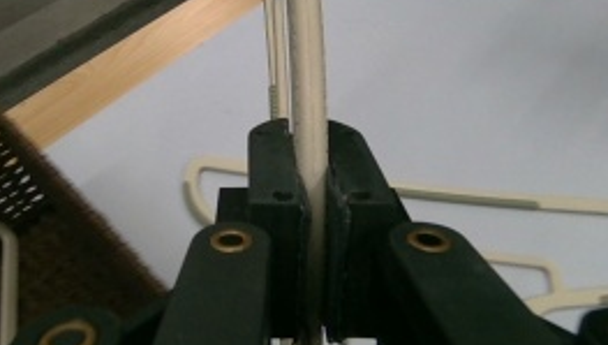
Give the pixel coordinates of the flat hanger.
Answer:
(569, 207)

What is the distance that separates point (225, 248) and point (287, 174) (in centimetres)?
2.0

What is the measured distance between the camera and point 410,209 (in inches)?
16.09

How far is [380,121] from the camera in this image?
0.46 m

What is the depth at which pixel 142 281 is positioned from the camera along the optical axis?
0.787 ft

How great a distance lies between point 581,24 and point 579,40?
0.093 feet

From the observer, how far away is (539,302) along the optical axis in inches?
14.39

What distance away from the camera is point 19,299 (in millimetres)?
344

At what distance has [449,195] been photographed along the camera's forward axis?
413mm

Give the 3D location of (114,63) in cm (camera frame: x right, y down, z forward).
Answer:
(-20.9, -11.9, 52.4)

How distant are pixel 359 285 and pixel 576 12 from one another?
58.7 centimetres

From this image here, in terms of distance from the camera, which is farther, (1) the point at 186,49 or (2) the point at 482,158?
(1) the point at 186,49

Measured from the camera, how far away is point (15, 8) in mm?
1502

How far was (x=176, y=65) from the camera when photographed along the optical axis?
498 mm

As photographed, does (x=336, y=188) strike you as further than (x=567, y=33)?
No

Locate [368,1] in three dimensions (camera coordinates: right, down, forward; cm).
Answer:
(7.3, -19.6, 56.9)

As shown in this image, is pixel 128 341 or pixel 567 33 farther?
pixel 567 33

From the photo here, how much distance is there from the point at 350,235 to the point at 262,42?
0.47m
